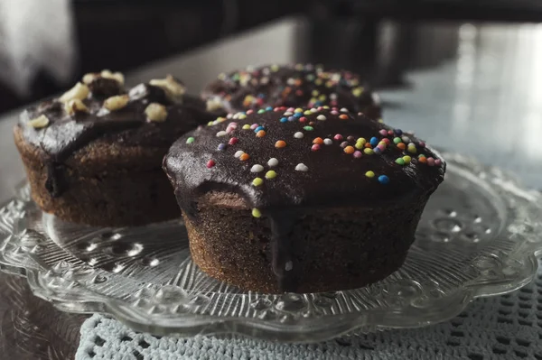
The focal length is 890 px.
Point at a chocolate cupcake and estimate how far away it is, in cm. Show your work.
Pixel: (300, 198)
Edge pixels: (178, 198), (427, 198)
Apparent size = 427 − 178 = 249 px
Physical size ≈ 6.6 cm
Distance from the camera = focal length × physical size ÷ apparent size = 890 × 6.6 ÷ 249 = 23.6 cm
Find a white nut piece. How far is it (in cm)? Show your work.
Pixel: (169, 86)
Edge pixels: (152, 79), (183, 92)
Apparent size = √((183 − 152)² + (92 − 79)²) = 34 px
Physical size ≈ 1.1 cm
Distance from the camera = focal length × physical size ÷ apparent size = 890 × 1.1 ÷ 34 = 28.8 cm
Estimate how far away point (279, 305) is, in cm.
22.0
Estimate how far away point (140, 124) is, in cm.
27.3
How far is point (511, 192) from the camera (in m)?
0.284
